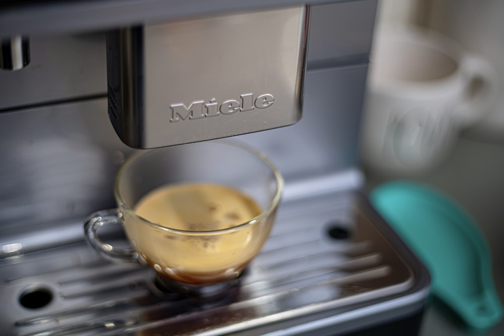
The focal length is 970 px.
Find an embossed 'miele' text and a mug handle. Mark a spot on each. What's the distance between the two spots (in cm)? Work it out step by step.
Embossed 'miele' text: pixel (219, 107), depth ≈ 45.2 cm
Mug handle: pixel (477, 89), depth ≈ 71.6 cm
Offset in the image plane ≈ 18.5 cm
Depth offset = 71.6 − 45.2 = 26.4 cm
Total distance = √(offset in the image plane² + depth offset²) = √(18.5² + 26.4²) = 32.2 cm
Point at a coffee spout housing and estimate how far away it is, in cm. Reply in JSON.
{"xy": [206, 77], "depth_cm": 44.4}
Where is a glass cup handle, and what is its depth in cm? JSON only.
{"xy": [105, 247], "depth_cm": 51.5}
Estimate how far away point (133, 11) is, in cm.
40.0
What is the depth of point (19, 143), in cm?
51.3
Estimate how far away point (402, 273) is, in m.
0.534
